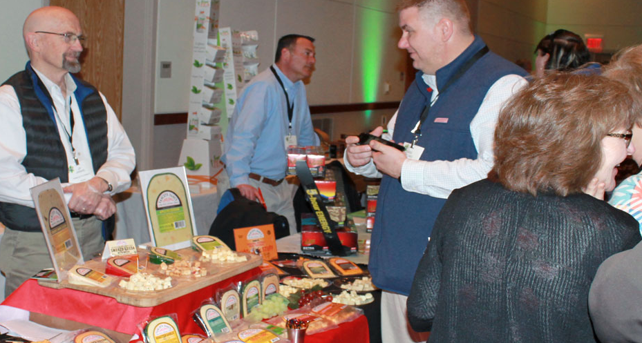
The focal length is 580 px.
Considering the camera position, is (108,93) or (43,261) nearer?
(43,261)

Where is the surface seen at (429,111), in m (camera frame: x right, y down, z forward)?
(0.38, -0.21, 2.01)

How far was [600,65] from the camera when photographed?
1856 millimetres

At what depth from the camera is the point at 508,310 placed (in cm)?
119

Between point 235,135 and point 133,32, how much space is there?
1441mm

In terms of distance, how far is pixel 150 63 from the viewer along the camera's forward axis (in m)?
4.56

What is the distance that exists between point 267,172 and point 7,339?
8.05 feet

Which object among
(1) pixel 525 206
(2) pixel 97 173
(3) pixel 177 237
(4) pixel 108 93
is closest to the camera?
(1) pixel 525 206

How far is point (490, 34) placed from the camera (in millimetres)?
11495

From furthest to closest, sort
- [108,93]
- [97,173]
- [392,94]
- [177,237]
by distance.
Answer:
[392,94] > [108,93] > [97,173] > [177,237]

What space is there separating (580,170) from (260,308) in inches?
47.5

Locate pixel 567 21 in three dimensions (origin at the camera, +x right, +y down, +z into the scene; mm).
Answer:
(5835, -3547, 13696)

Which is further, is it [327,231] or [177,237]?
[327,231]

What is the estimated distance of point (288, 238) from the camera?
310 centimetres

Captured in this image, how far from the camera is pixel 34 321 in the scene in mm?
1817

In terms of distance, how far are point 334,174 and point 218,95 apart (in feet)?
7.11

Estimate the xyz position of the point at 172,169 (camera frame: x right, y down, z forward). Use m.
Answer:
(-0.53, -0.01, 2.10)

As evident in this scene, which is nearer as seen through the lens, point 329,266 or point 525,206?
point 525,206

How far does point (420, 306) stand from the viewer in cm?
136

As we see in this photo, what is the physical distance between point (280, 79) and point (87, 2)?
1.61 metres

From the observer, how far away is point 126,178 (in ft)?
8.55

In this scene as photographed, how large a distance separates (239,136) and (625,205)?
110 inches

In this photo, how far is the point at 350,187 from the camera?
4.76 m
